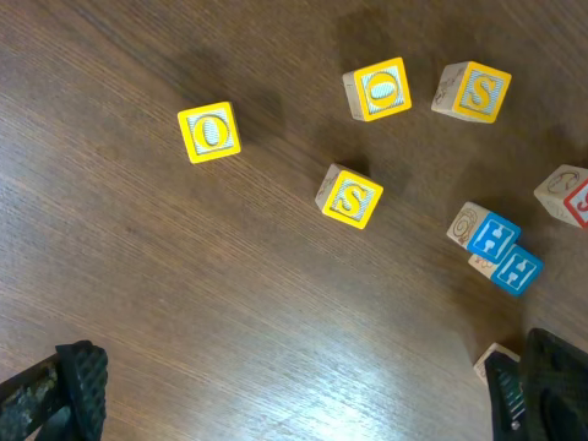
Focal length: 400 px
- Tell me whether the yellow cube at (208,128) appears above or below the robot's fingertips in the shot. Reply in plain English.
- The yellow cube at (208,128) appears above the robot's fingertips in the shot.
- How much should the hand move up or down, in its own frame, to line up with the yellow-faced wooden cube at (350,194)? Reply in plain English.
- In the gripper's frame, the vertical correction needed to align with the yellow-faced wooden cube at (350,194) is 2.2 centimeters down.
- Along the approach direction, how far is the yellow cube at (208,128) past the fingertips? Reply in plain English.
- The yellow cube at (208,128) lies ahead of the gripper tips, along the gripper axis, by 15.8 centimeters.
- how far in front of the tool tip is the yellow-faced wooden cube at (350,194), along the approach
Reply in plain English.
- Projected onto the approach axis, the distance from the fingertips to the yellow-faced wooden cube at (350,194) comes to 16.1 centimeters.
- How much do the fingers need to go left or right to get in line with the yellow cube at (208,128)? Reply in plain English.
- The TCP must translate sideways to align with the yellow cube at (208,128), by 5.2 centimeters left.
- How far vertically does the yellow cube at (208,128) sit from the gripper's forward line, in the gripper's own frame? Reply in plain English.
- In the tool frame, the up-or-down offset from the tool line to the yellow cube at (208,128) is 2.0 centimeters up.
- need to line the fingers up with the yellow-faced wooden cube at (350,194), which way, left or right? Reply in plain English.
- To grasp the yellow-faced wooden cube at (350,194), the jaws have to slide right.
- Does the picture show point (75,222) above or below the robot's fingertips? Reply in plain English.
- In the picture, point (75,222) is above the robot's fingertips.
